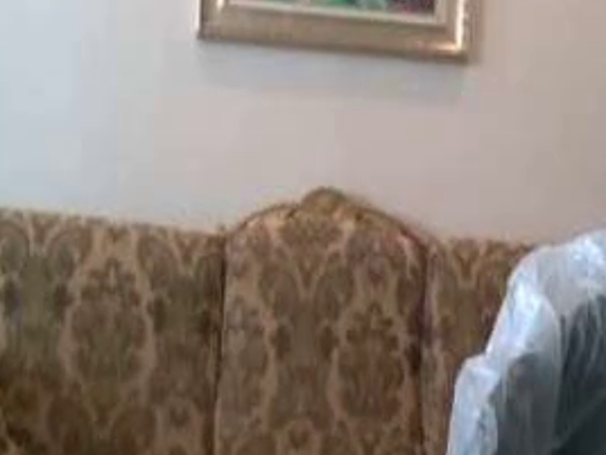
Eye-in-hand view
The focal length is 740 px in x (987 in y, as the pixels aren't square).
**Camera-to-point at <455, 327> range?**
Approximately 1.85 m.

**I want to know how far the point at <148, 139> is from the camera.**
That's 2.20 m.

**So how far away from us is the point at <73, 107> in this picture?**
2.21 m from the camera.

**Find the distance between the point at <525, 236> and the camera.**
Estimated at 1.99 m.

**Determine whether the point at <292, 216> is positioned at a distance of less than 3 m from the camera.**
yes

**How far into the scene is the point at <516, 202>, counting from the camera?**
About 2.15 m from the camera.

